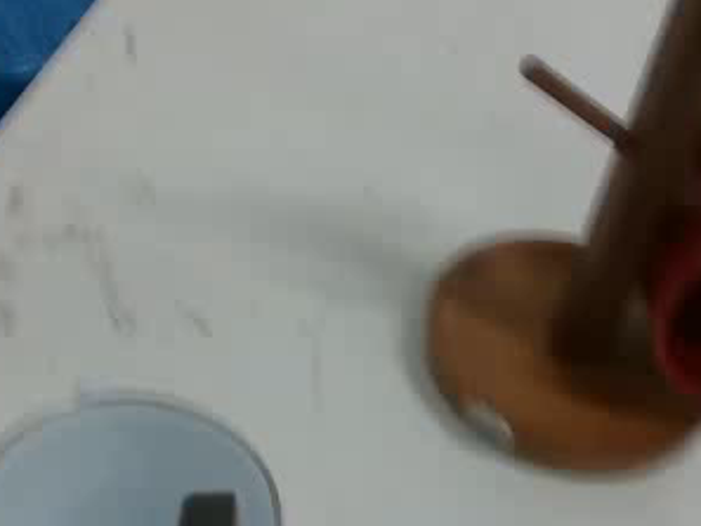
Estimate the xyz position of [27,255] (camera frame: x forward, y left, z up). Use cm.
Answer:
(70.4, 16.0, 0.4)

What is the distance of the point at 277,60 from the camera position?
0.866 m

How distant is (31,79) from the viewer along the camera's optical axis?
836 mm

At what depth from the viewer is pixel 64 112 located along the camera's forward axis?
2.598 feet

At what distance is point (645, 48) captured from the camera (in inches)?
37.61

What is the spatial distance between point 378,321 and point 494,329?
5.8 centimetres

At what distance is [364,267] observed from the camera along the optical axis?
0.743m

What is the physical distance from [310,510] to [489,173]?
0.909 feet

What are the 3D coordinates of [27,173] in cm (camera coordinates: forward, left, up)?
(74.9, 16.9, 4.7)

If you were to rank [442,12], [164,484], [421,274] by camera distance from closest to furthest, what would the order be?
[164,484], [421,274], [442,12]

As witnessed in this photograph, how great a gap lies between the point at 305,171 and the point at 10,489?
32.1 centimetres

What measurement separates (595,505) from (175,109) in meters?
0.332

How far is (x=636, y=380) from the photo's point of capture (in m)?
0.693

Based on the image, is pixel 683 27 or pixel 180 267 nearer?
pixel 683 27

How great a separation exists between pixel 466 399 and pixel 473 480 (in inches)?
1.57

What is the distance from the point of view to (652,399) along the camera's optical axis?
27.00 inches

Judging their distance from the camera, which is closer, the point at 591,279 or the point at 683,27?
the point at 683,27

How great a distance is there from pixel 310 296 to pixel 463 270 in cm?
7.9

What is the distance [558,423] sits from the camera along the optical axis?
2.181 ft

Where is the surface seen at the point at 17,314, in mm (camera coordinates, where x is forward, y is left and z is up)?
(675, 158, -25)

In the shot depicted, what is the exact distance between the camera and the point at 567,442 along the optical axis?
25.85 inches

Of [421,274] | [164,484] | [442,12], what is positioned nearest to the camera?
[164,484]

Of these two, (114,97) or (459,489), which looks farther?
(114,97)
